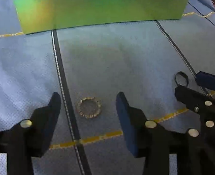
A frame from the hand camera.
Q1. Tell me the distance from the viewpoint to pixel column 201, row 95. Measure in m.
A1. 0.128 m.

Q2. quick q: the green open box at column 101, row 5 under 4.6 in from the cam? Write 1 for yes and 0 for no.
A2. 0

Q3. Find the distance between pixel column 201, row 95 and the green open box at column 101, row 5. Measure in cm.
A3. 16.0 cm.

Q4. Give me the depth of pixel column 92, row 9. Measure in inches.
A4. 6.9 in.

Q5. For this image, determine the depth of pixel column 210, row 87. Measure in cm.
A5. 15.7 cm.

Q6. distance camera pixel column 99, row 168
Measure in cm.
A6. 11.7 cm.

